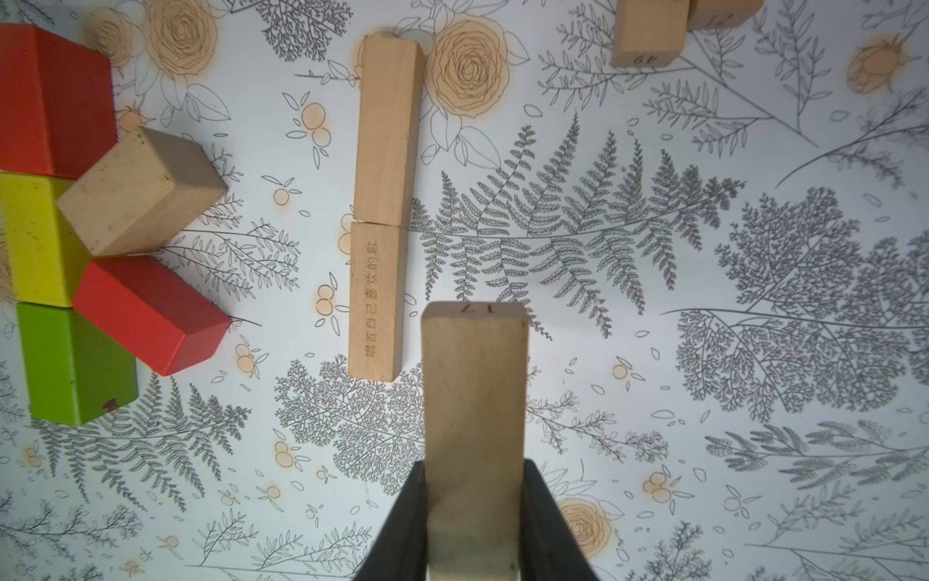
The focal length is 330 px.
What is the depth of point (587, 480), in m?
0.184
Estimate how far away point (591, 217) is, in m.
0.162
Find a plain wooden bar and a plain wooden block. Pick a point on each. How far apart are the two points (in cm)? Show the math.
Plain wooden bar: at (379, 243), depth ≈ 16.0 cm
Plain wooden block: at (153, 184), depth ≈ 15.2 cm
Difference across the image ≈ 10.7 cm
Depth difference = 16.0 − 15.2 = 0.8 cm
Total distance = √(difference across the image² + depth difference²) = √(10.7² + 0.8²) = 10.7 cm
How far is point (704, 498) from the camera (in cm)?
17.9
